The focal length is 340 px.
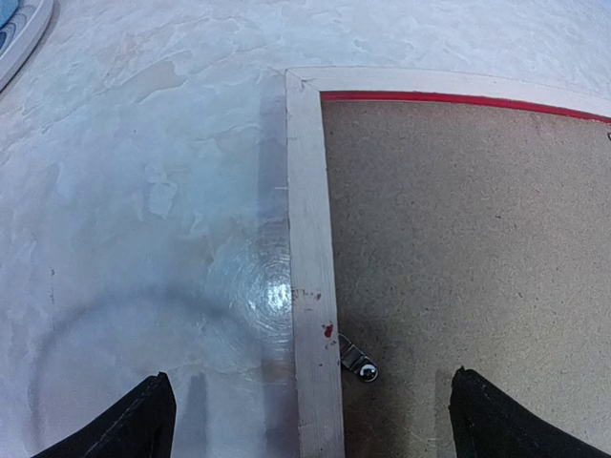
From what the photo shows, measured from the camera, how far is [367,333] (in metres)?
0.12

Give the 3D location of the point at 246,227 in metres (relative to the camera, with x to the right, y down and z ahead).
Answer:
(-0.025, -0.001, 0.143)

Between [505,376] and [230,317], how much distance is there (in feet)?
0.38

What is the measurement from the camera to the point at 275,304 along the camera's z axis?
0.13m

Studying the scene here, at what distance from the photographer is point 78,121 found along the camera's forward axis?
16.3cm

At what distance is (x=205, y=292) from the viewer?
134 mm

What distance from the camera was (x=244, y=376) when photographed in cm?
12.4

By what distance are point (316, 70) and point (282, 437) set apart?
16.0cm

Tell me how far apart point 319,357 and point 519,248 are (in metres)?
0.10

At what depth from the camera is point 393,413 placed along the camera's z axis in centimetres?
11.1

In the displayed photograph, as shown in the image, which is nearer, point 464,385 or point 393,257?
point 464,385

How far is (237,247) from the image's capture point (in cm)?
14.0

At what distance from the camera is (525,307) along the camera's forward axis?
120 mm

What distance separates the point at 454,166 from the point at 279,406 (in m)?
0.13

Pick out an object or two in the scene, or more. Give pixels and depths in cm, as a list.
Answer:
- small metal clip [358,361]: 11.7 cm

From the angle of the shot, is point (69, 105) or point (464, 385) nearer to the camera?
point (464, 385)

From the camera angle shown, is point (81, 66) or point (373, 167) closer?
point (373, 167)

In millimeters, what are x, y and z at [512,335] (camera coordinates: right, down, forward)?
(85, 44, 117)
